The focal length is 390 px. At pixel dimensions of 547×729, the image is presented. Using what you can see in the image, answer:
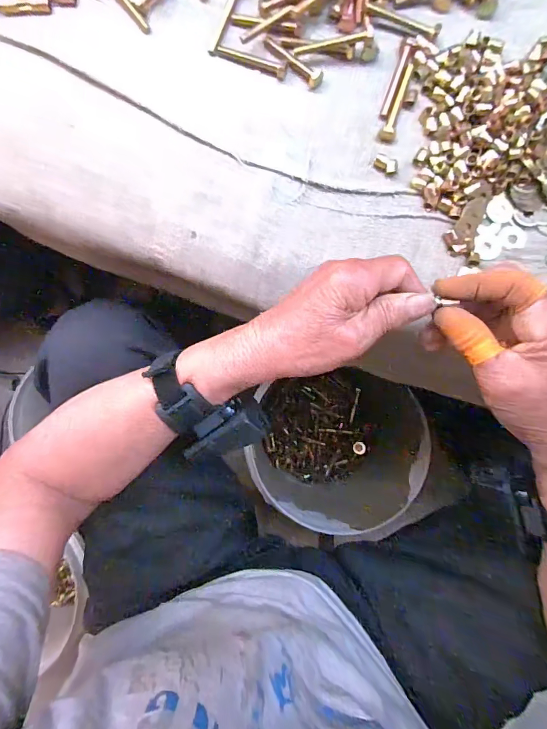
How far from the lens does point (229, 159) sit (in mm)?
318

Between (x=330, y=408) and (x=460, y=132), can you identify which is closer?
(x=460, y=132)

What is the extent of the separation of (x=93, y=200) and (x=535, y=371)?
1.143 feet

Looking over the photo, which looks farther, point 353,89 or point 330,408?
point 330,408

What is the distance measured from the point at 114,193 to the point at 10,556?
0.276 m

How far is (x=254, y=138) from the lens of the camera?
0.318 meters

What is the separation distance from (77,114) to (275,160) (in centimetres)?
17.9

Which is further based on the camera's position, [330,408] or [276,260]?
[330,408]

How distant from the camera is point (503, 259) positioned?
1.085 feet

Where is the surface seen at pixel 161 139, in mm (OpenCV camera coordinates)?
(-98, -198, 315)

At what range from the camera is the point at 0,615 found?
0.714ft

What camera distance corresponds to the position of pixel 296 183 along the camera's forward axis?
1.061 ft

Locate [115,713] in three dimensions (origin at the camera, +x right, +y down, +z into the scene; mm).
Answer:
(-89, 190, 231)

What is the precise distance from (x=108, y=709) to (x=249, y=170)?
37.5 cm

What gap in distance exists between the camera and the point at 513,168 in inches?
12.38

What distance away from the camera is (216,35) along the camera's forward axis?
12.61 inches

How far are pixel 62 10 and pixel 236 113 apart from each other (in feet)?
0.646

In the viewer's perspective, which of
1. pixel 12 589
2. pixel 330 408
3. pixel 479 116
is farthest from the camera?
pixel 330 408

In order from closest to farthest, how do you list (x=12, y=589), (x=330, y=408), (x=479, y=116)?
(x=12, y=589) → (x=479, y=116) → (x=330, y=408)

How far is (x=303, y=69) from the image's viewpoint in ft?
1.033

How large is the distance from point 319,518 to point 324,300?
0.455 m

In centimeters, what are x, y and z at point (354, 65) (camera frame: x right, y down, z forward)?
(6.9, -25.9, 31.9)

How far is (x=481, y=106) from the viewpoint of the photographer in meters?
0.307
